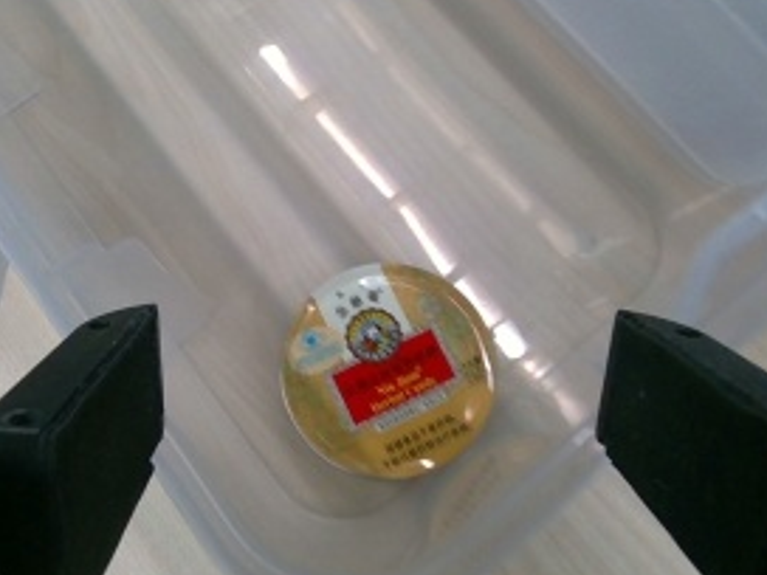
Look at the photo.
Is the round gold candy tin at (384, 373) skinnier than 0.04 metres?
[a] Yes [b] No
b
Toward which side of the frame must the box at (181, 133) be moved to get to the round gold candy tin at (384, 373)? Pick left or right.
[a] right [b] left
a
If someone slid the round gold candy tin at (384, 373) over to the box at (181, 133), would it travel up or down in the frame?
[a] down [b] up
b
